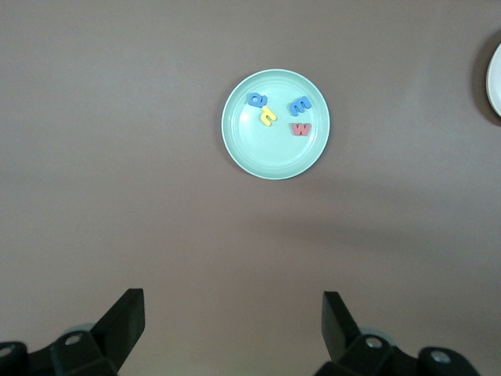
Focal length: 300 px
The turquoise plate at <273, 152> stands 2.2 centimeters high.
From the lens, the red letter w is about 57.5 centimeters away.
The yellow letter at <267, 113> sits 57.1 centimeters from the camera.
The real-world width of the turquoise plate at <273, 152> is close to 19.9 centimeters.
